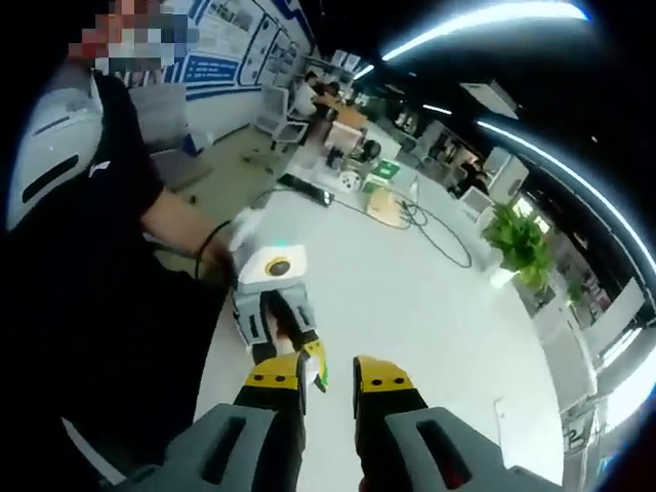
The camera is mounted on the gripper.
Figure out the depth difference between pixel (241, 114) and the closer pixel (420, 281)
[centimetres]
Roughly 210 centimetres.
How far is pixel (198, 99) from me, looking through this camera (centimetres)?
Roughly 144 centimetres.
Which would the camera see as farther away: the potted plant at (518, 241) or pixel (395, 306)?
The potted plant at (518, 241).
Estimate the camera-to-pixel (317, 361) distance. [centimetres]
Roughly 20 centimetres.
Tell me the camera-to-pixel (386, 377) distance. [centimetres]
Roughly 8 centimetres.
